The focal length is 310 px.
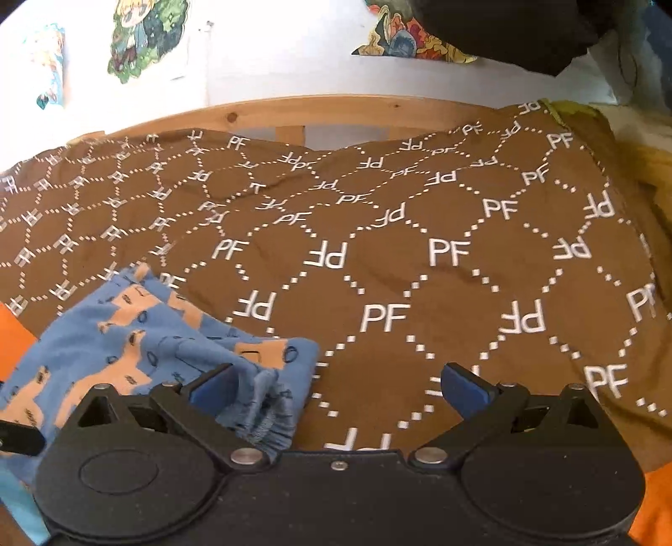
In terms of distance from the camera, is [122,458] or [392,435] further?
[392,435]

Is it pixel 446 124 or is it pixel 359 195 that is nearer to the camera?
pixel 359 195

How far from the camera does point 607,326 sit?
15.2 cm

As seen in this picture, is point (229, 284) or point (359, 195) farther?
point (359, 195)

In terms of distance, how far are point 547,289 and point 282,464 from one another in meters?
0.211

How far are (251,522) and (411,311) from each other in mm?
192

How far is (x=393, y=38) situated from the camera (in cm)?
44.0

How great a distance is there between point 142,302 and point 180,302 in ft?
0.123

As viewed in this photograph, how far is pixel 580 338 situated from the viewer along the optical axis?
0.521 feet

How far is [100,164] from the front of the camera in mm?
402

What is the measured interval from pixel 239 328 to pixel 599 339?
263mm

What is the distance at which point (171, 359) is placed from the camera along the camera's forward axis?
16.8 centimetres

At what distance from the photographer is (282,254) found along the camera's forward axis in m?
0.276

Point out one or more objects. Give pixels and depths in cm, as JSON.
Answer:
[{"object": "pants", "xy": [139, 336], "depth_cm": 17.6}, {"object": "waistband", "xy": [269, 416], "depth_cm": 14.5}]

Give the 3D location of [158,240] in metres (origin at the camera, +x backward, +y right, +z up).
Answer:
(-0.344, -0.230, 0.062)

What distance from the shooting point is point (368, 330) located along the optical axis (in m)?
0.217

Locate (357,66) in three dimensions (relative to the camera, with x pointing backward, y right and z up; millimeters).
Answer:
(-473, 29, 413)

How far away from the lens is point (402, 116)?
45.5cm
